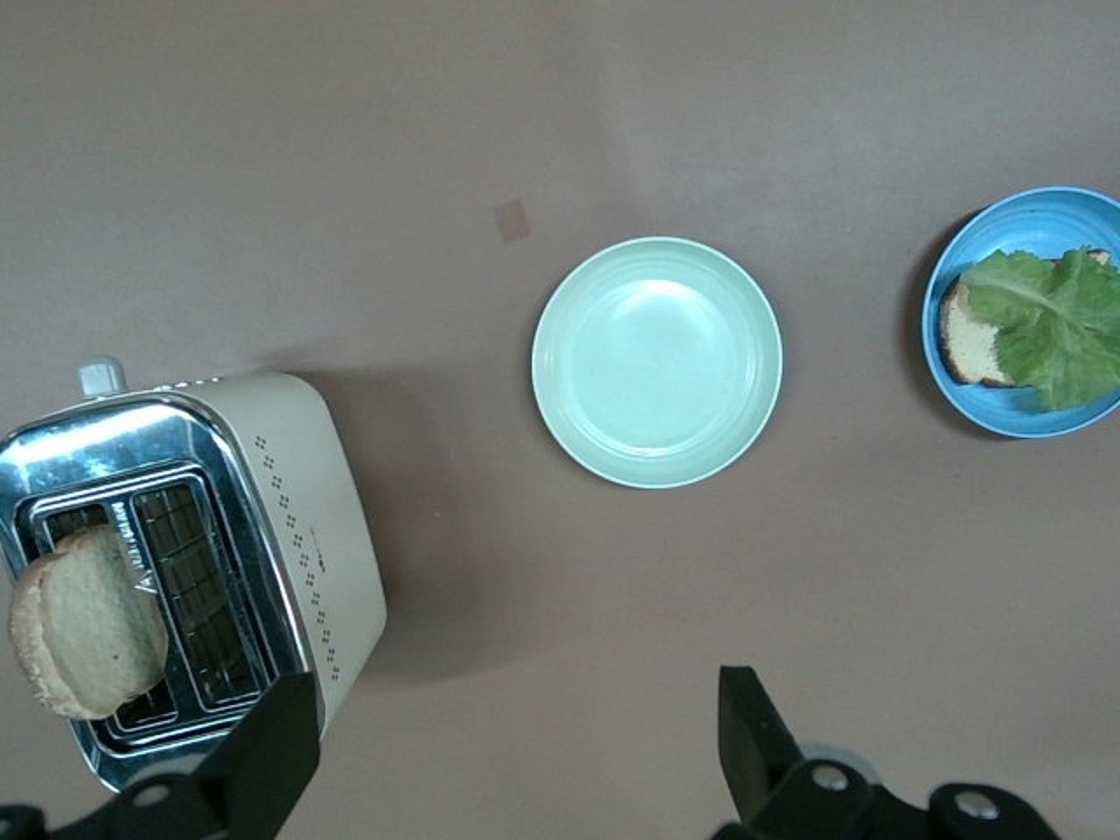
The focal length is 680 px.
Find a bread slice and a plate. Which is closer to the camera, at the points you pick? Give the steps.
Bread slice: at (88, 634), depth ≈ 37.4 cm
Plate: at (658, 340), depth ≈ 55.1 cm
Comparison: 37.4 < 55.1
Closer: bread slice
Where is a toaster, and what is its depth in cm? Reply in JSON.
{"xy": [219, 476], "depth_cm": 38.5}
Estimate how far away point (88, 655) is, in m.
0.372
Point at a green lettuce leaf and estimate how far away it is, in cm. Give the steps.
Position in the image: (1056, 310)
Opposite edges: (1040, 260), (1043, 405)
Size in pixels = sqrt((1043 - 1040)^2 + (405 - 260)^2) = 145 px
Real size ≈ 11.6 cm
Distance from the camera = focal length * real size / size in pixels = 680 * 11.6 / 145 = 54.4 cm
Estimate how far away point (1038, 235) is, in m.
0.545
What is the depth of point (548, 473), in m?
0.573
